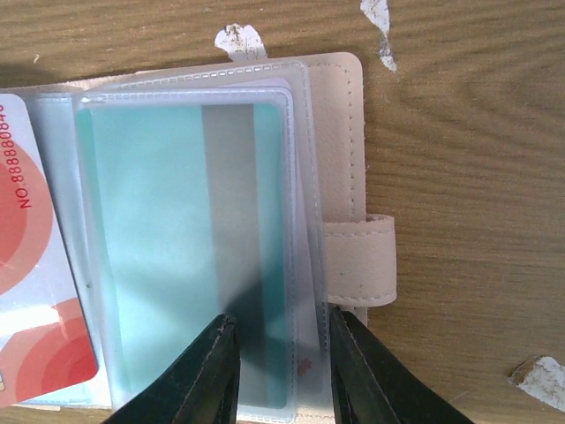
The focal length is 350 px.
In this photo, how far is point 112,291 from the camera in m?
0.100

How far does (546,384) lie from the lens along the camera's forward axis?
9.3cm

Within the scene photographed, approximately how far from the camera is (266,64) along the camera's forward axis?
8.7 cm

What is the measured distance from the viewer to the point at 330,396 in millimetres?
97

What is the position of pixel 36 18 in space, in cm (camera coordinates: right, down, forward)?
(-7.2, -5.6, 9.9)

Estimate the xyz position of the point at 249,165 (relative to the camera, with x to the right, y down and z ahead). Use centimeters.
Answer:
(-0.8, -1.2, 8.3)

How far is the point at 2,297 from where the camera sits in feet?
0.340

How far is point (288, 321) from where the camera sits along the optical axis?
3.58 inches

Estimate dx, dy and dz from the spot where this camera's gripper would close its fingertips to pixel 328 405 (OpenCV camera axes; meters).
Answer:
(0.012, 0.022, 0.002)

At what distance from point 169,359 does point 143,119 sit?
6.8 centimetres

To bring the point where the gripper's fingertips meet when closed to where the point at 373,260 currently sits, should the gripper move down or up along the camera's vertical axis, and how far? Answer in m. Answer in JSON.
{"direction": "up", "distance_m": 0.021}

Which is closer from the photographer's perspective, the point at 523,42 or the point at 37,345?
the point at 523,42

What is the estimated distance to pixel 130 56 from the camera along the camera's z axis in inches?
3.80

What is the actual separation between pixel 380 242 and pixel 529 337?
50 mm

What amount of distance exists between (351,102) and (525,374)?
8.7 centimetres

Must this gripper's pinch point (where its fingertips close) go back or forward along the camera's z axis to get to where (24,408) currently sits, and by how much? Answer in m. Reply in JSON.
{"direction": "forward", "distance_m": 0.026}

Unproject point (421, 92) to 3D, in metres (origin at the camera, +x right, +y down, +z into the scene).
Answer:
(0.034, -0.030, 0.086)

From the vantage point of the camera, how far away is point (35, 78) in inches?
4.02

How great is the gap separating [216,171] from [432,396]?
0.211 feet

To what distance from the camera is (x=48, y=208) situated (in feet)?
0.329

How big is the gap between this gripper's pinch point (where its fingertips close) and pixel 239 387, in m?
0.020

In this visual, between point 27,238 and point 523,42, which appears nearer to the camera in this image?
point 523,42

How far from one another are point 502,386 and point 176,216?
10.1 cm

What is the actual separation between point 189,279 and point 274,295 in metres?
0.024
